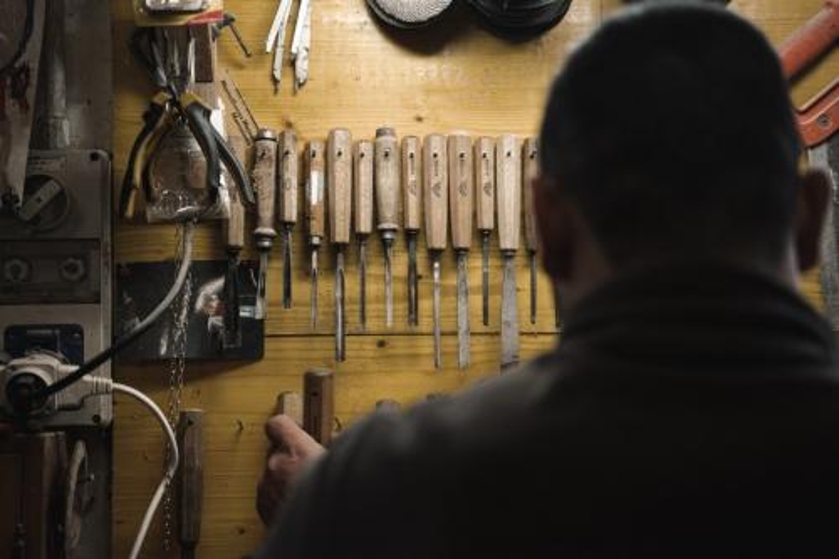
Question: Where along the depth axis is the hanging chain, counting from the camera in m?
Answer: Around 1.50 m.

Question: Where along the depth axis is the hanging pliers at [170, 113], counting from the camera in m?
Answer: Around 1.37 m.

Question: Where along the depth axis is the wood-handled chisel at [462, 230], counting from the camera in m?
Answer: Around 1.51 m.

